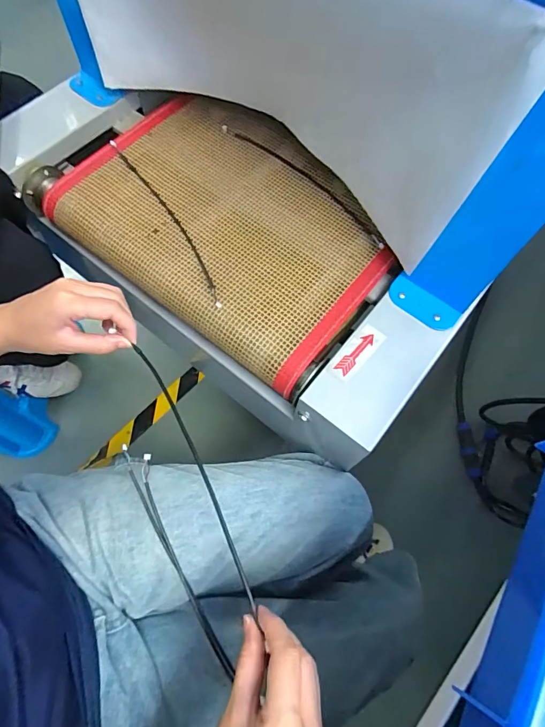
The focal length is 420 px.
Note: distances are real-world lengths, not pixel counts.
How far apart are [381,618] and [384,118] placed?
0.520 metres

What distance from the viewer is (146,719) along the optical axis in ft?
1.158

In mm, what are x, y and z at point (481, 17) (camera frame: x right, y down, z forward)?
(130, -215, 260)

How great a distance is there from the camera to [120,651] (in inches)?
15.44

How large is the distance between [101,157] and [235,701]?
588 mm

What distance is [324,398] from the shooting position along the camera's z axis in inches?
16.17

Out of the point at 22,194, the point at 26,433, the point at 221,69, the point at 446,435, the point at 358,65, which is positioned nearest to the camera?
the point at 358,65

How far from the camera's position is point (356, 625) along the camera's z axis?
0.441 m

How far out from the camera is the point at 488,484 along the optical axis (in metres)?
0.962

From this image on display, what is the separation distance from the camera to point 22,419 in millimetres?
881

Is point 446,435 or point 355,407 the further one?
point 446,435

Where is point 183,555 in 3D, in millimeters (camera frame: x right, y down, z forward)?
(-89, 193, 421)

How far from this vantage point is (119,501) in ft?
1.395

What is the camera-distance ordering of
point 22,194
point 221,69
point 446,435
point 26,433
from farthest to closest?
point 446,435 → point 26,433 → point 22,194 → point 221,69

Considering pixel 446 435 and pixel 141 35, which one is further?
pixel 446 435

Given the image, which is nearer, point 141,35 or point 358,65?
point 358,65

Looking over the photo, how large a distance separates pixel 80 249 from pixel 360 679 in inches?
23.72

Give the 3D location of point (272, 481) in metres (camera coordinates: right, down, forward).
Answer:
(0.000, 0.128, 0.455)

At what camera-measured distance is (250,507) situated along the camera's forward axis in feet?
1.427

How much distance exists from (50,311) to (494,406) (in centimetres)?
96.1

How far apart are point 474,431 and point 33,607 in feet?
3.048

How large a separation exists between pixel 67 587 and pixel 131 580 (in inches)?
2.34

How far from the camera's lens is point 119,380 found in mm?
1027
